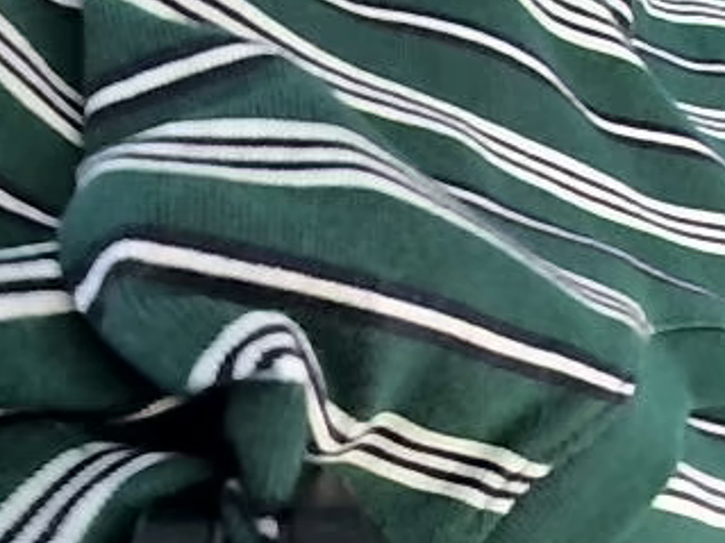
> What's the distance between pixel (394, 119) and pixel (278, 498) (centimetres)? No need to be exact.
roughly 10 cm
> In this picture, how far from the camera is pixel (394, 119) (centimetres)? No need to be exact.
roughly 15 cm
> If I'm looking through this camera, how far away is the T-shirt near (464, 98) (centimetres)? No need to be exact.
roughly 17 cm
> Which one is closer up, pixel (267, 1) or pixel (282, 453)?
pixel (282, 453)
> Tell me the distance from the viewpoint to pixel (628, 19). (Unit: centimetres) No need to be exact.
roughly 21 cm
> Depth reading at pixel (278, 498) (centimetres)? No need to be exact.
roughly 8 cm
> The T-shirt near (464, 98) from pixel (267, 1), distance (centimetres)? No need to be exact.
roughly 5 cm
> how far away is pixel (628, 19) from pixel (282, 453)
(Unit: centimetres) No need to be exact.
roughly 18 cm
